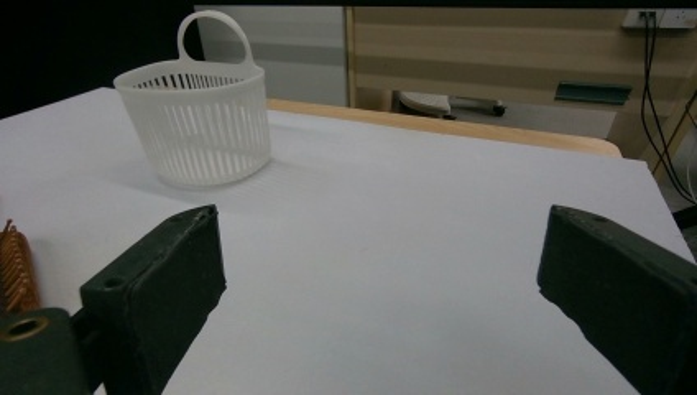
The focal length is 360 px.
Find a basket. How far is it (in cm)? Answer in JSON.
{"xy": [198, 124], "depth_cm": 30.1}
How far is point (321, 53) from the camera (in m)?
1.491
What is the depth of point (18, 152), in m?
0.426
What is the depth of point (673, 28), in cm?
103.3
